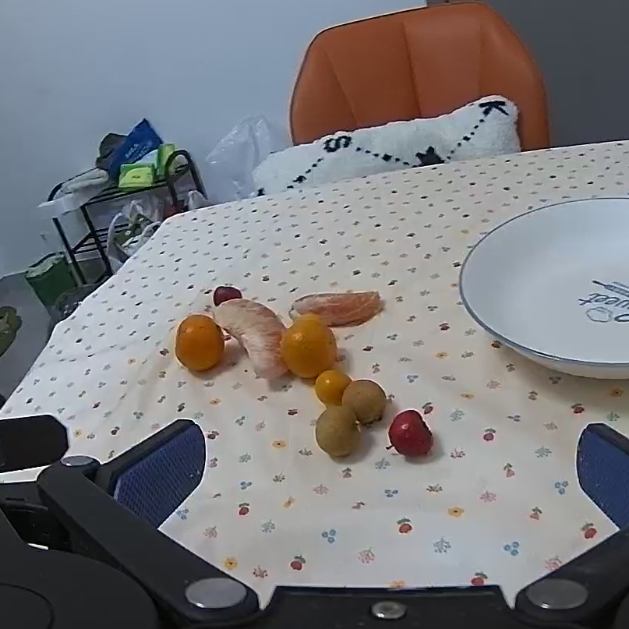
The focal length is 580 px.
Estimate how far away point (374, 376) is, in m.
0.38
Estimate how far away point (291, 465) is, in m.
0.33
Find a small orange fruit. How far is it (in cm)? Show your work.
Location: (200, 340)
Edge pixels: (199, 315), (199, 372)
Size in pixels = 372 − 315 = 57 px
True size ≈ 4.3 cm
Depth = focal length × true size / size in pixels = 580 × 4.3 / 57 = 43.8 cm
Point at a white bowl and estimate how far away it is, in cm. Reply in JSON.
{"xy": [598, 287], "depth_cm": 40.9}
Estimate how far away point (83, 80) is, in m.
2.05
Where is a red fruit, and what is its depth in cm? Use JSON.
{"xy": [408, 432], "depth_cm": 31.1}
